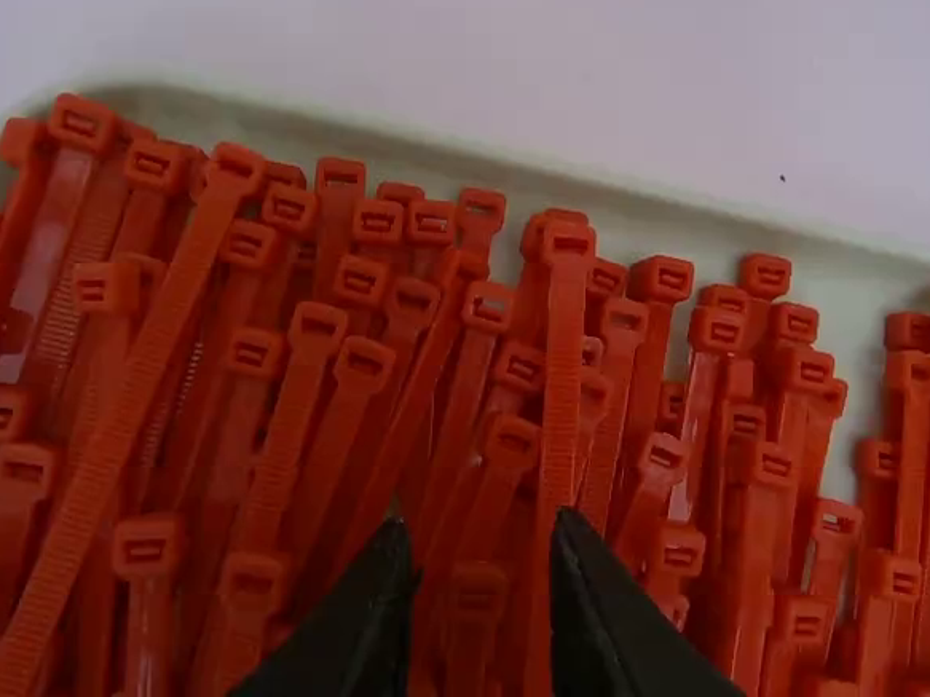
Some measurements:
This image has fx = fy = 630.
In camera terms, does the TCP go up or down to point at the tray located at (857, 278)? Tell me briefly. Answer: The gripper should go up.
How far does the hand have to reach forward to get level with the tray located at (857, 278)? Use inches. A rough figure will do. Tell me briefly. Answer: That'd be 2 in.
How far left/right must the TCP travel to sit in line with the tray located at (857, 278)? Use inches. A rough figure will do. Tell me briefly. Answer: Something like 3 in right.
